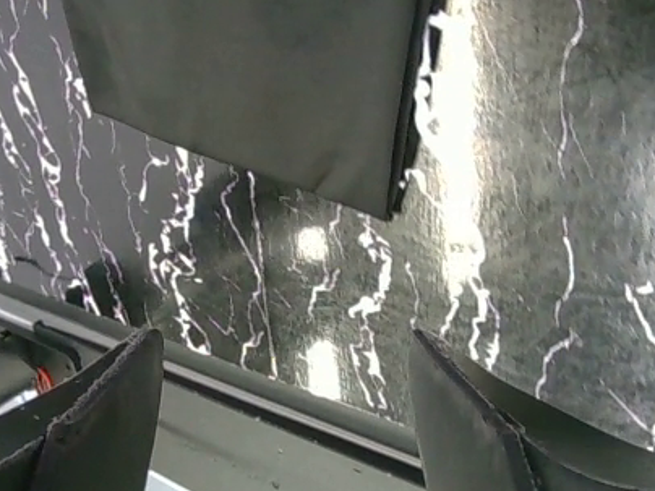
> How far from the camera would you say the spot at pixel (54, 292) is?
About 22.2 in
> If you measured straight from the spot at pixel (432, 258) to the spot at pixel (54, 292) with a ruler, what would you get?
About 15.2 in
> From where this photo was taken, how far away is the spot at pixel (54, 123)?
About 18.1 in
> Is the spot at pixel (124, 485) more remote from the camera than the spot at pixel (33, 177)?
No
